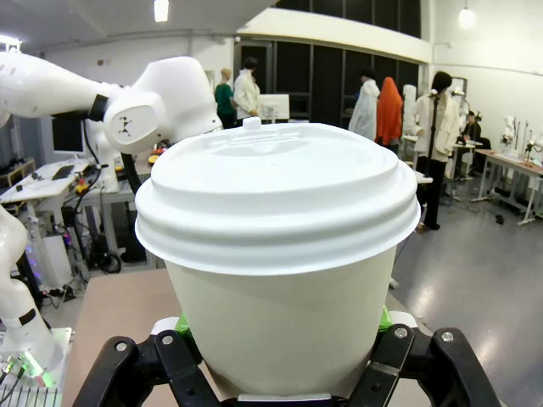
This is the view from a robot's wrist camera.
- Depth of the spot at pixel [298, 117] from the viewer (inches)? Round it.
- Roughly 263 in.
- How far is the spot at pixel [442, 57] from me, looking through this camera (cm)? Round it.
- Roughly 635 cm.
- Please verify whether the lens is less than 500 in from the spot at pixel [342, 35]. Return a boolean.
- True
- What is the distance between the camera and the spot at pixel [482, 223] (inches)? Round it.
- Roughly 132 in.
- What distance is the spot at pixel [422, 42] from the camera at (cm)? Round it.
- Roughly 658 cm.
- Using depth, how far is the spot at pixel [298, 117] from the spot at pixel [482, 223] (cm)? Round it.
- Roughly 453 cm.
